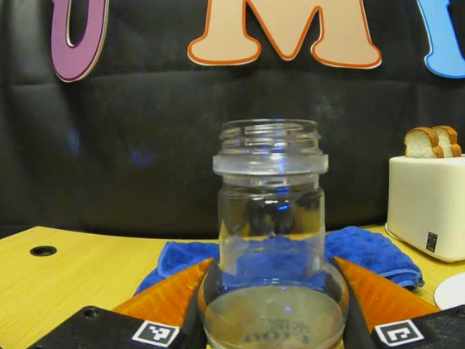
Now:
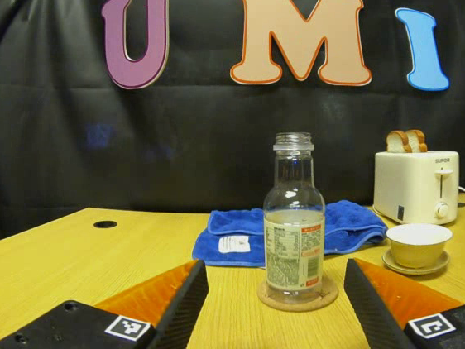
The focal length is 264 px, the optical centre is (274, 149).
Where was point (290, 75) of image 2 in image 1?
[272, 53]
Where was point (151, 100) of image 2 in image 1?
[94, 94]
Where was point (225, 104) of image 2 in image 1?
[184, 95]
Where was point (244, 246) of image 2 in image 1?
hidden
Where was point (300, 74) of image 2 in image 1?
[287, 52]
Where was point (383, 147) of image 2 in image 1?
[399, 150]
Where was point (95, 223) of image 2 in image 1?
[32, 249]
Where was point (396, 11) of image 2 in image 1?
out of view
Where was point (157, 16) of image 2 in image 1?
out of view
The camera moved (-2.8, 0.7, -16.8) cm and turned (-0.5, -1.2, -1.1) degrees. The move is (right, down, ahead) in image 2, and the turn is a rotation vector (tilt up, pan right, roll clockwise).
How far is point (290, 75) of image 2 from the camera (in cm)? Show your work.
Match in image 1: (272, 53)
Lens distortion: too large to triangulate
Depth ≈ 59.3 cm
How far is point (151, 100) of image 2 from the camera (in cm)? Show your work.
Match in image 1: (94, 94)
Lens distortion: too large to triangulate
Depth ≈ 56.4 cm
